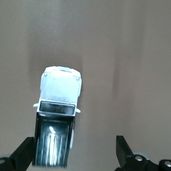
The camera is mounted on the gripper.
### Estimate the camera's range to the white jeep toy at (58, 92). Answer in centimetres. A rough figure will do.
The camera is 15 centimetres from the white jeep toy at (58, 92).

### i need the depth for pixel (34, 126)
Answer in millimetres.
199 millimetres from the camera.

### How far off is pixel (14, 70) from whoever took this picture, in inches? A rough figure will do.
It's roughly 7 inches from the lens.

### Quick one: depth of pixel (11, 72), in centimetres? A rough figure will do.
Somewhere near 18 centimetres.

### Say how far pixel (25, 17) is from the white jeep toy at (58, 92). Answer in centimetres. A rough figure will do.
Around 11 centimetres.

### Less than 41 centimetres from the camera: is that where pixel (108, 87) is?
Yes

